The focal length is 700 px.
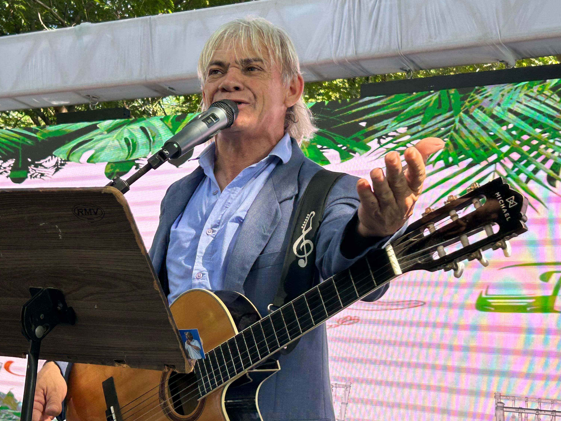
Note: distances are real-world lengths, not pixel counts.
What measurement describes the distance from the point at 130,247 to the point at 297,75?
912 millimetres

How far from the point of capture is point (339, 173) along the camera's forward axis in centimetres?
167

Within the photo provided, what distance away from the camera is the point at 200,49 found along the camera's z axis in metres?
4.04

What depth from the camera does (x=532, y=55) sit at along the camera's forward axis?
3548 mm

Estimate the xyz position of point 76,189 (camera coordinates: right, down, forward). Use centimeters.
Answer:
(-32, -3, 110)

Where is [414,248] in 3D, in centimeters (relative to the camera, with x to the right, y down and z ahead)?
(25, 7, 134)

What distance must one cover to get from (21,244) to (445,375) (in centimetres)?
279

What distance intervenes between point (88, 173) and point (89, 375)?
289 centimetres

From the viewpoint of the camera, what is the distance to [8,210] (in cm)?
120

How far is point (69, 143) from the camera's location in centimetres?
462

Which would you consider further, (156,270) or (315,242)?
(156,270)

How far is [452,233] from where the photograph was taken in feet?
4.28

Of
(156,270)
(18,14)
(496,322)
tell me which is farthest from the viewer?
(18,14)

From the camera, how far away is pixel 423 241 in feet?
4.39

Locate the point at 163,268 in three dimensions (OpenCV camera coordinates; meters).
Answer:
(-0.31, 0.15, 1.82)

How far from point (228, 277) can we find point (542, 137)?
2.44 metres

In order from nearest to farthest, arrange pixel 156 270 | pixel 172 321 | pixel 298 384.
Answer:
pixel 172 321
pixel 298 384
pixel 156 270

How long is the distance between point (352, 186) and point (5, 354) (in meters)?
0.83

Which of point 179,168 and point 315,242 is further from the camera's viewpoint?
point 179,168

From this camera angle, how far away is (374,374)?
12.3 feet

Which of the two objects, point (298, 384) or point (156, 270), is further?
point (156, 270)

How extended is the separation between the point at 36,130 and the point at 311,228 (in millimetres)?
3655

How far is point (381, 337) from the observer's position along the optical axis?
148 inches
